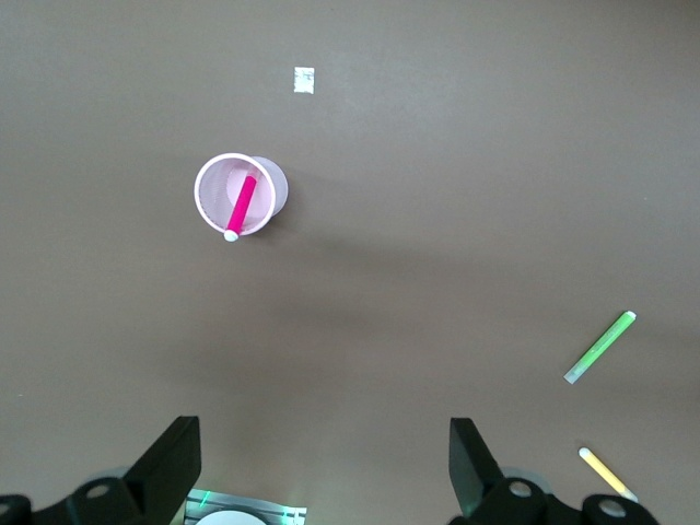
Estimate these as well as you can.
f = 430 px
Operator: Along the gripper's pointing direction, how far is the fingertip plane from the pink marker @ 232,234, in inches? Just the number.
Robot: 12.2
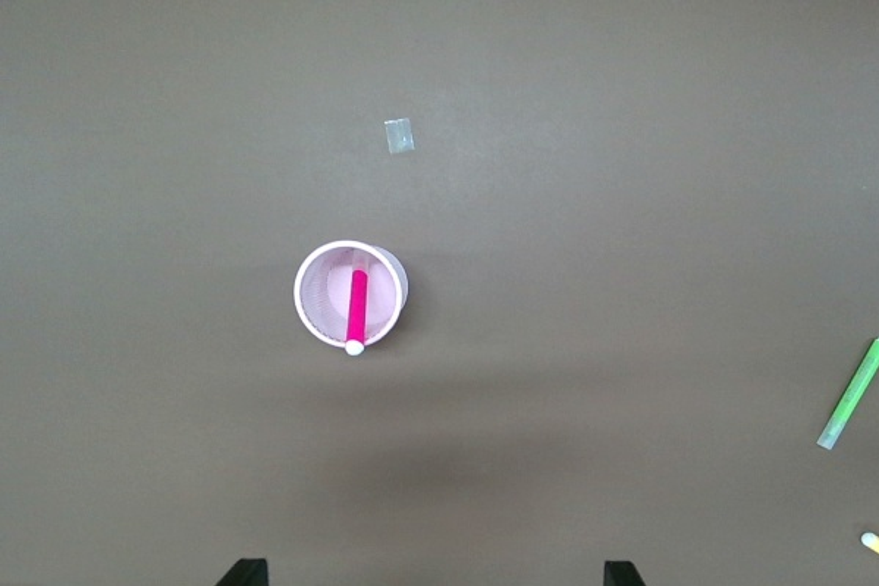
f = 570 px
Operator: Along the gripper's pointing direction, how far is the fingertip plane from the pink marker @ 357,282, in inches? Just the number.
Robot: 14.6
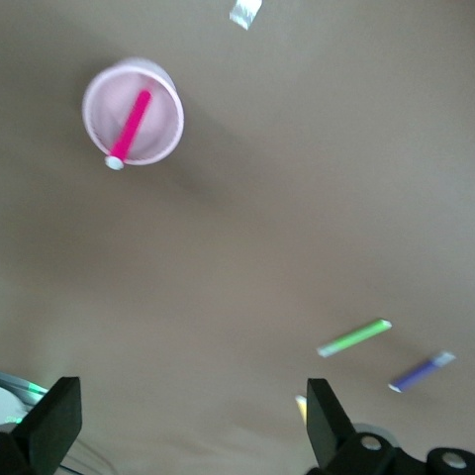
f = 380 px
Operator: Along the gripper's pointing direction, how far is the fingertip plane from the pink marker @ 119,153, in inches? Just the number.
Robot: 8.4
